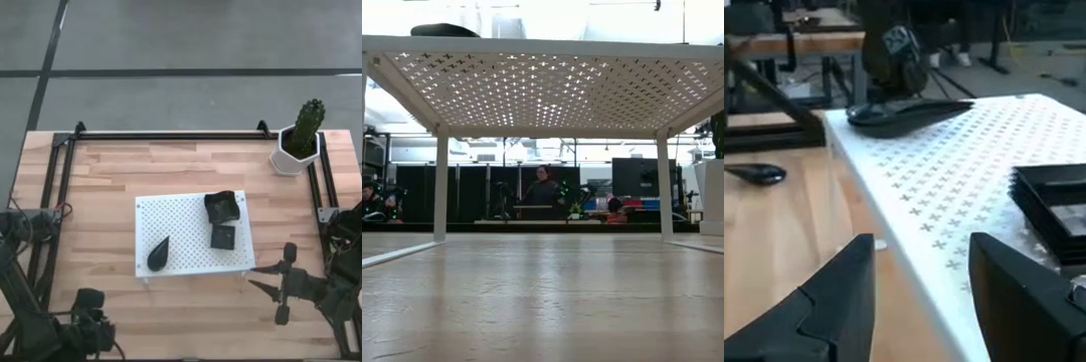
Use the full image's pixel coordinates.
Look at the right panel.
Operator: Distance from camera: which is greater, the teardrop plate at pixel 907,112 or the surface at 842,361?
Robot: The teardrop plate at pixel 907,112.
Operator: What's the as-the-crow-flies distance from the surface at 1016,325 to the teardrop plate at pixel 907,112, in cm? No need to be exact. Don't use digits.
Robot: Twenty-five centimetres.
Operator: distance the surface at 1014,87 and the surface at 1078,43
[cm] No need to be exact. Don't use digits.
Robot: One hundred fifty-nine centimetres.
